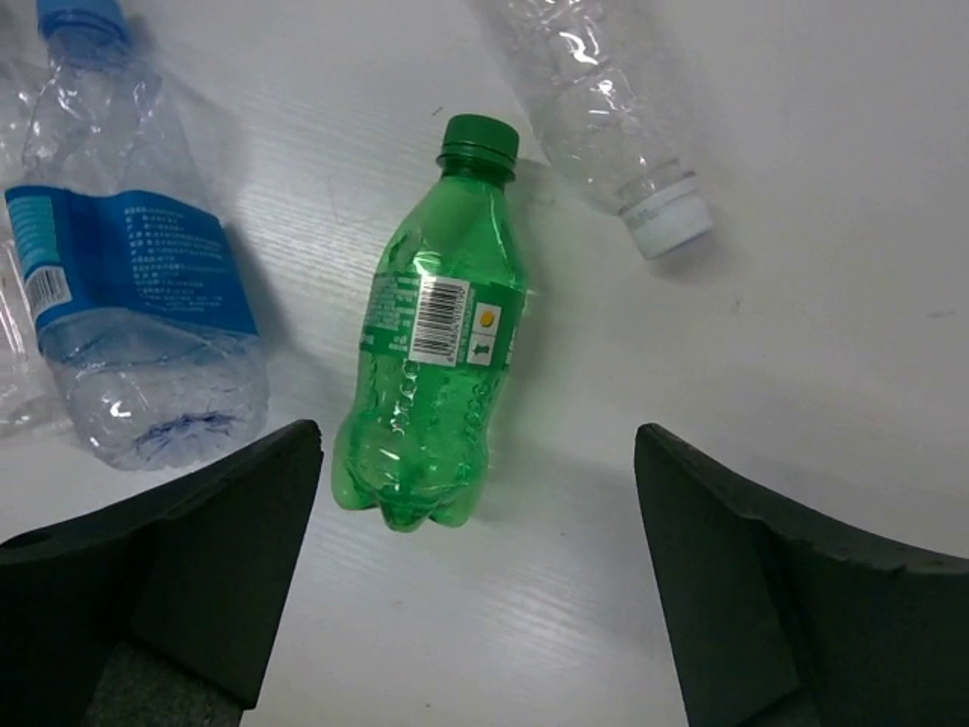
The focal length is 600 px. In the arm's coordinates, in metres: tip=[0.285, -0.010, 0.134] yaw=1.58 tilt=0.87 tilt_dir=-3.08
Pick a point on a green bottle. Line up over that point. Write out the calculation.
Green bottle: pixel (448, 291)
Going straight down, the gripper lands at: (499, 405)
Offset right in the image ≈ -0.016 m
Offset up in the image ≈ 0.042 m
Image right, in the arm's axes = (cos(yaw), sin(yaw)) = (cos(1.58), sin(1.58)) = (-0.009, 1.000)
Image up, in the arm's axes = (-sin(yaw), cos(yaw)) = (-1.000, -0.009)
Move = offset right × image right + offset up × image up = -0.016 × (-0.009, 1.000) + 0.042 × (-1.000, -0.009) = (-0.042, -0.016) m
Target = tip + move = (0.285, -0.010) + (-0.042, -0.016) = (0.243, -0.026) m
Length of the move = √((-0.042)² + (-0.016)²) = 0.045 m
Already lined up (within 0.02 m)? 0.045 ≥ 0.02, so no
